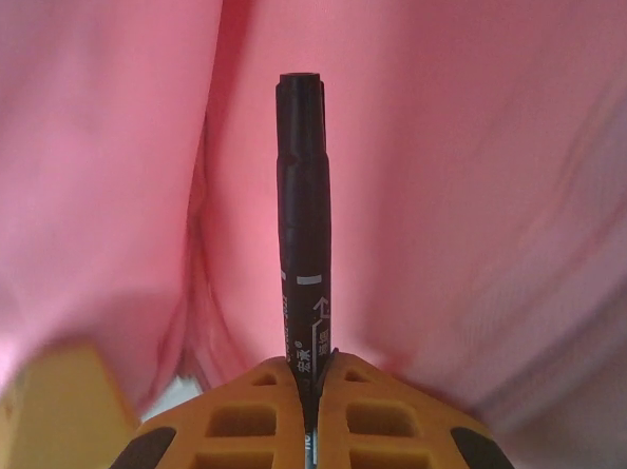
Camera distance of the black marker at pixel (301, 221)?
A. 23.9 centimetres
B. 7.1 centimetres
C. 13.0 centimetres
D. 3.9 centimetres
B.
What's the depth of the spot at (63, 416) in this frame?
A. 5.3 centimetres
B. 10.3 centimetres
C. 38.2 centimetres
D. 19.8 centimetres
B.
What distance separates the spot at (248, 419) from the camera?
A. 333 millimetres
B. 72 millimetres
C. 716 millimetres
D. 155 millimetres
B.
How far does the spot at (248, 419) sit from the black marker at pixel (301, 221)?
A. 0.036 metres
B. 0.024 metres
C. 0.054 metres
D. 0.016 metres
A.
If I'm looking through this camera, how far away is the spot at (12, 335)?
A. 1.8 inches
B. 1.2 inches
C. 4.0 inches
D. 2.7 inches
C.
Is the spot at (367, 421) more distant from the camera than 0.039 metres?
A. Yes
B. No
A.
